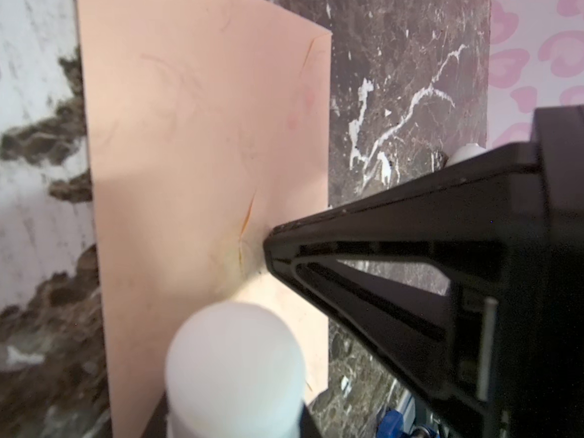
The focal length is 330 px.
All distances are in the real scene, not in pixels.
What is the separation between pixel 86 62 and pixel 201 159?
39mm

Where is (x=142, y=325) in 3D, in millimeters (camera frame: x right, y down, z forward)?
(-41, 27, 85)

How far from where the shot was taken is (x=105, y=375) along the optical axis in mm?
79

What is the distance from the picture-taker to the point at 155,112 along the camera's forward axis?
0.08 meters

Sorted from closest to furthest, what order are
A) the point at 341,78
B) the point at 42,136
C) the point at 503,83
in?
the point at 42,136
the point at 341,78
the point at 503,83

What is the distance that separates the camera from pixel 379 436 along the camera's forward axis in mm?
255

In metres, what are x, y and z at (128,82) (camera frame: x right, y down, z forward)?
(-0.041, -0.032, 0.075)

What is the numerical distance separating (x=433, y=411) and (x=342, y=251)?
47mm

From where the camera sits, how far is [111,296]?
3.04 inches

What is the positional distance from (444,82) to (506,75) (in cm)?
31.8

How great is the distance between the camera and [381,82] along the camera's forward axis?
21.0 cm

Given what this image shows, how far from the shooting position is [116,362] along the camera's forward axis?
0.263ft

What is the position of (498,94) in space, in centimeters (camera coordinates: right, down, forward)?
(31.4, -18.4, 58.7)

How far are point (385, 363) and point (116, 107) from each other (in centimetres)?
10.3

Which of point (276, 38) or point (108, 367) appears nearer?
point (108, 367)

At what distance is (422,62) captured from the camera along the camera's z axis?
0.891 feet

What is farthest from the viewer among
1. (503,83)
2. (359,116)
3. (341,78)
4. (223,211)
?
(503,83)

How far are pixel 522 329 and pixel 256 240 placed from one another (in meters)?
0.07

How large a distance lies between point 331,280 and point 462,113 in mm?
358

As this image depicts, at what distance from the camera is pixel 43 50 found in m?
0.06

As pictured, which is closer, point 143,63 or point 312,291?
point 143,63

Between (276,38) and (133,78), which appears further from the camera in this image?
(276,38)

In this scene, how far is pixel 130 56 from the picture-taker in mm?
75
